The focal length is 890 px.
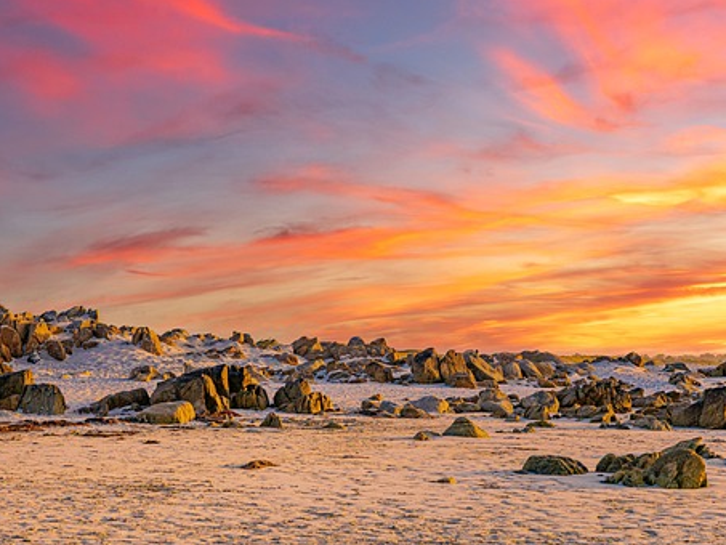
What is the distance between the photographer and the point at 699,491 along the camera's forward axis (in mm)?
17507

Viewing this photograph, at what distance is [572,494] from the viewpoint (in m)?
17.0

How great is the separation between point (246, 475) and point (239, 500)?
3.14 meters

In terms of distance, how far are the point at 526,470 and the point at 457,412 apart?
18.5 meters

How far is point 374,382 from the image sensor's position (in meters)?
50.0

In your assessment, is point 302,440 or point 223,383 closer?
point 302,440

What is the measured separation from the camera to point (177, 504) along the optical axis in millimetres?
15885

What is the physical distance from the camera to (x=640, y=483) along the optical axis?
17.9m

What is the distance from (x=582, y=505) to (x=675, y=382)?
4083cm

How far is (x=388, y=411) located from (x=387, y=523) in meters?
22.3

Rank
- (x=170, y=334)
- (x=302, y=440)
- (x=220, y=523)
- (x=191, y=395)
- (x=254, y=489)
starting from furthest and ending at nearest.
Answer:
1. (x=170, y=334)
2. (x=191, y=395)
3. (x=302, y=440)
4. (x=254, y=489)
5. (x=220, y=523)

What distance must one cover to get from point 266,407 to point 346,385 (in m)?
12.2

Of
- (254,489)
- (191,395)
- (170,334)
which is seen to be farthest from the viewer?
(170,334)

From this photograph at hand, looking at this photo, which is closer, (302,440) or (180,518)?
(180,518)

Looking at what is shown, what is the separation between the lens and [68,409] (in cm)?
3468

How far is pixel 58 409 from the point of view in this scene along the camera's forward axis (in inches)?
1306

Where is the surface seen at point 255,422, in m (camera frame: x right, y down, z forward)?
(-3.81, 5.34, 31.98)

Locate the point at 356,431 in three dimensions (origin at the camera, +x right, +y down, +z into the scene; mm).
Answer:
(-207, 5259, 29508)

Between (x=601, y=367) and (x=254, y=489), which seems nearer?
(x=254, y=489)

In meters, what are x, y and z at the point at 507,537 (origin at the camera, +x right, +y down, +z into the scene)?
(2.15, 3.96, 13.29)

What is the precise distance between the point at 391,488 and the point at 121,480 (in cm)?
560

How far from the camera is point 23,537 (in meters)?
13.0

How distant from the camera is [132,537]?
516 inches
